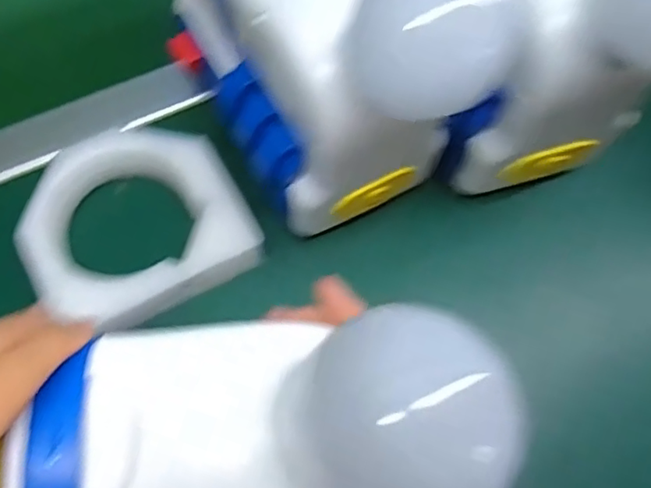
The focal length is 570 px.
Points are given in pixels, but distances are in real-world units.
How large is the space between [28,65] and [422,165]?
323mm

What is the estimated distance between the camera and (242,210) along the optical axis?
1.098ft

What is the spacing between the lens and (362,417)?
15.9cm

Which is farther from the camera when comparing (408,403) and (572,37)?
(572,37)

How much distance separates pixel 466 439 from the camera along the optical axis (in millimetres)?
161

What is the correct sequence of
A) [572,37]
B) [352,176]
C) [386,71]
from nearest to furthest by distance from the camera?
[386,71] → [572,37] → [352,176]

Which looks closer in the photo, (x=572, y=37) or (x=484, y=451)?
(x=484, y=451)

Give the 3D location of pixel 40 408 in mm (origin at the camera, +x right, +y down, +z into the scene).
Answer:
(-100, 57, 192)

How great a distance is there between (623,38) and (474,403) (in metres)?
0.185

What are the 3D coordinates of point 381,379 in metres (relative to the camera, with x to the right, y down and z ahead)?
(0.014, 0.036, 0.160)

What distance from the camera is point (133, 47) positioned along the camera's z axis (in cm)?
46.6

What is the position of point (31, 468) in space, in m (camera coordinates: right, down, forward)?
(-0.100, 0.076, 0.185)

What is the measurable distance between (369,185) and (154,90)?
0.186m

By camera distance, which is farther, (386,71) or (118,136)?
(118,136)

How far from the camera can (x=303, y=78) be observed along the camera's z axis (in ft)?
0.868

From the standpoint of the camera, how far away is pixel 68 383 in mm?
199

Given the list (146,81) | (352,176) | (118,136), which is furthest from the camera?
(146,81)

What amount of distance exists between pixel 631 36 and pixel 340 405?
0.207 metres

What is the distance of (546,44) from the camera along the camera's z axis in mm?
283

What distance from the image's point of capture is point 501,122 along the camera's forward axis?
322 mm

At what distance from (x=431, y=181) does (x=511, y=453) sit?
0.233m

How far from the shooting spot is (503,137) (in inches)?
12.93

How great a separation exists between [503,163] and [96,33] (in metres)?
0.336
